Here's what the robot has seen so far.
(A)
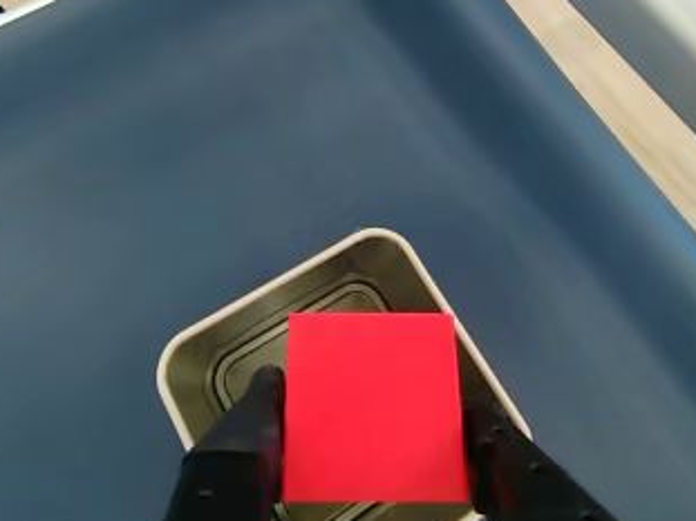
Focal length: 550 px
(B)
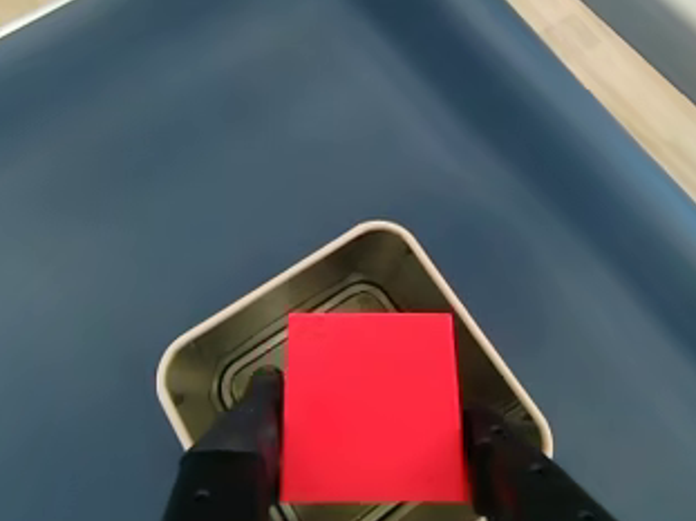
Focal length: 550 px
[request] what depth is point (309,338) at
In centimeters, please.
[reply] 12.6 cm
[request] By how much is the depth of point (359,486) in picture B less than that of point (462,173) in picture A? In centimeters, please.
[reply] 11.9 cm
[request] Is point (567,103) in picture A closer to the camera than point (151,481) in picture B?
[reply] No
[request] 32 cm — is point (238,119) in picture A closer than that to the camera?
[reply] Yes
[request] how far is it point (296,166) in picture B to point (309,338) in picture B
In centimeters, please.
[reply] 12.2 cm
